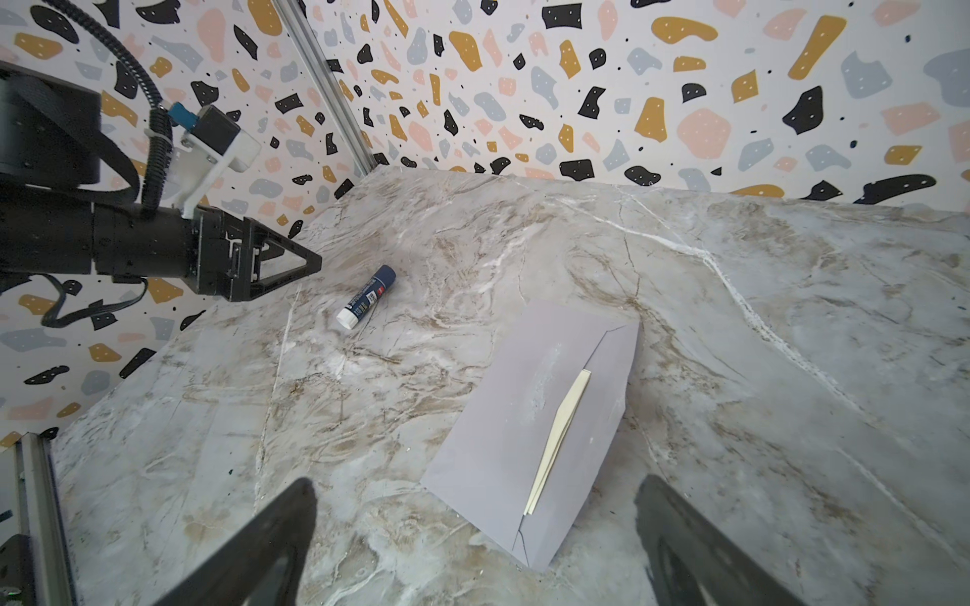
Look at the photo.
### Which is nearer to the fingers' tips: the envelope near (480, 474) or the blue-and-white glue stick?
The envelope is the closer one.

